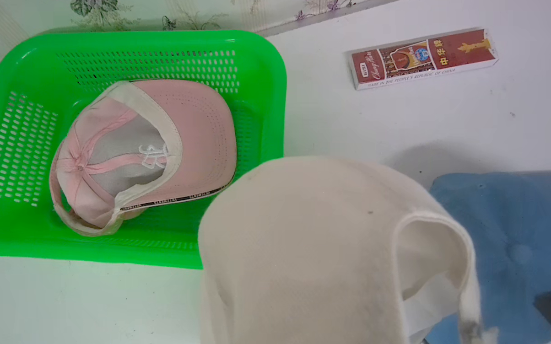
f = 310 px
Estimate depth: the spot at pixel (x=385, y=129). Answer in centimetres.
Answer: Depth: 44 centimetres.
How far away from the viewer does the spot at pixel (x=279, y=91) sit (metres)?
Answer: I'd say 0.36 metres.
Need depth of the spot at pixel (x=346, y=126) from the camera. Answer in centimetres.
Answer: About 45 centimetres from the camera.
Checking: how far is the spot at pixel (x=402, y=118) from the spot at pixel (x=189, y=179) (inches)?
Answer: Around 12 inches, point to point.
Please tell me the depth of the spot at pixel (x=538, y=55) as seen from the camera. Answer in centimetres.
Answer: It's about 47 centimetres away.
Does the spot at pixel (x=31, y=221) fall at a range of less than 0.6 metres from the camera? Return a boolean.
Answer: True
